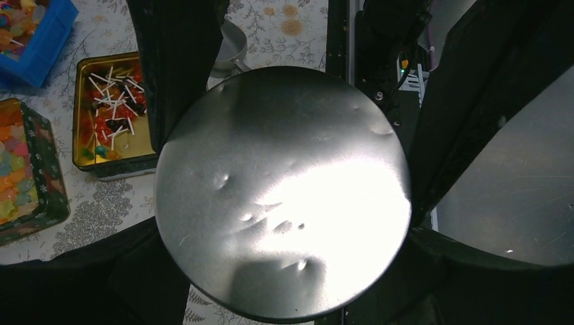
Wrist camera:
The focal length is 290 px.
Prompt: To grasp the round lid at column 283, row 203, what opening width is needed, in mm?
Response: 78 mm wide.

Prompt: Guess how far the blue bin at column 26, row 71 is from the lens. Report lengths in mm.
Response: That's 401 mm.

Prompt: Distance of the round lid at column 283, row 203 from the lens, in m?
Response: That's 0.086 m.

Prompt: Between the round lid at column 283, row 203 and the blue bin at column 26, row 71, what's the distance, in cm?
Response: Just about 50.1 cm.

